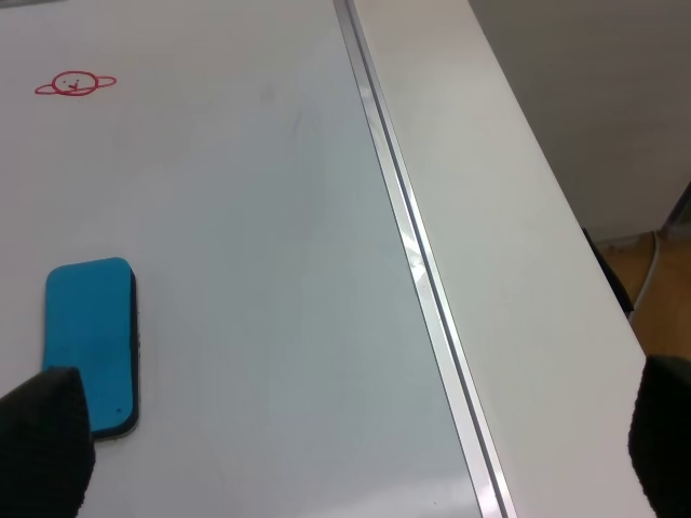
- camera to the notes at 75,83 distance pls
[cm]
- From the viewpoint of this photo, the notes at 75,83 is 58.1 cm away.
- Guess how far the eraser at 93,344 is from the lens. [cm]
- The distance between the lens and the eraser at 93,344 is 39.9 cm.
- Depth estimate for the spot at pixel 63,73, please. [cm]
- Along the camera's viewing axis, the spot at pixel 63,73 is 59.1 cm out.
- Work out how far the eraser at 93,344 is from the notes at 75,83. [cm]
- A string stretched from the eraser at 93,344 to the notes at 75,83 would measure 29.0 cm.
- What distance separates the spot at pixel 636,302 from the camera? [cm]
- The distance between the lens and the spot at pixel 636,302 is 100.5 cm.
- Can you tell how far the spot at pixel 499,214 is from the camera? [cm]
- The spot at pixel 499,214 sits 47.1 cm from the camera.
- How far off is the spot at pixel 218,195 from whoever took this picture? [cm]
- In camera coordinates, the spot at pixel 218,195 has a depth of 49.1 cm.
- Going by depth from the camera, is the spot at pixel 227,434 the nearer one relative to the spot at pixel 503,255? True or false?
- True.
